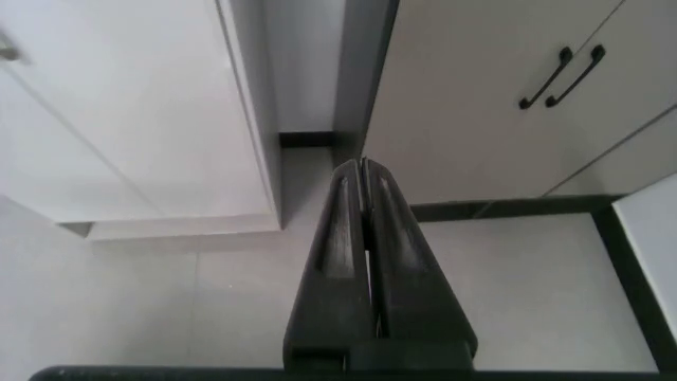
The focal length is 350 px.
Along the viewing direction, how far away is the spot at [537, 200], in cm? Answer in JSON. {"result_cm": 106.5}
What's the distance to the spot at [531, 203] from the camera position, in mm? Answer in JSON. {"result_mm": 1087}
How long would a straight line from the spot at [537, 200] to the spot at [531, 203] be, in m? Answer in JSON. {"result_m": 0.025}
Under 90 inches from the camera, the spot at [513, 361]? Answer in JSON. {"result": true}
